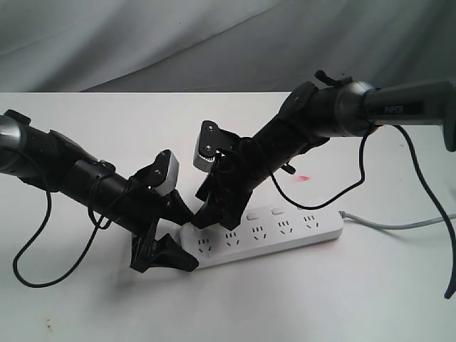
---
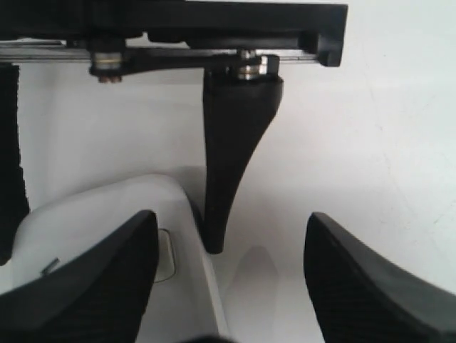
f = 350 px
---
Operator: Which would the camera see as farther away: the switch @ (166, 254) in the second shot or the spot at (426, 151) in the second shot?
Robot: The spot at (426, 151) in the second shot
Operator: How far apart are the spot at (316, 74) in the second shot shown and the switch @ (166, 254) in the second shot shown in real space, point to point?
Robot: 10.9 centimeters
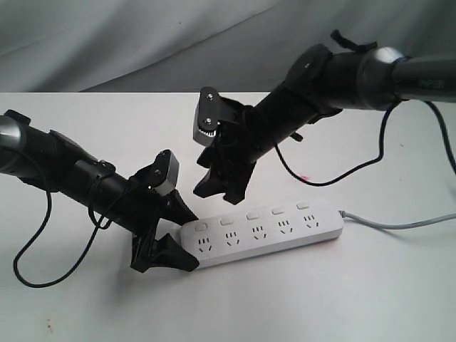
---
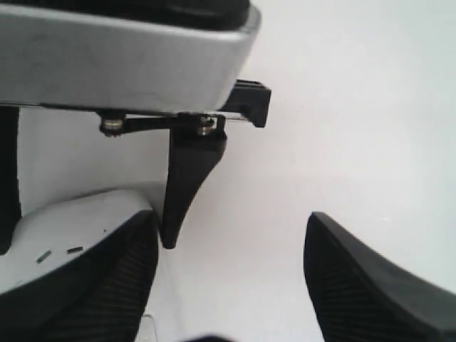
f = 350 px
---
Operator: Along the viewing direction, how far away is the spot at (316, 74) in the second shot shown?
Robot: 17.2 centimeters
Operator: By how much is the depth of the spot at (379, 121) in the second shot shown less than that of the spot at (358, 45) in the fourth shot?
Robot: 8.9 centimeters
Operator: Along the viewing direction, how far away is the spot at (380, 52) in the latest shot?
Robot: 25.0 centimeters
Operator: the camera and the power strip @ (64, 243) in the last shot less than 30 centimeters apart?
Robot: Yep
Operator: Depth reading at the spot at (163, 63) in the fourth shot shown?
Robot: 7.6 centimeters
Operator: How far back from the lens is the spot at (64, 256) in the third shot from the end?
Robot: 12.9 centimeters
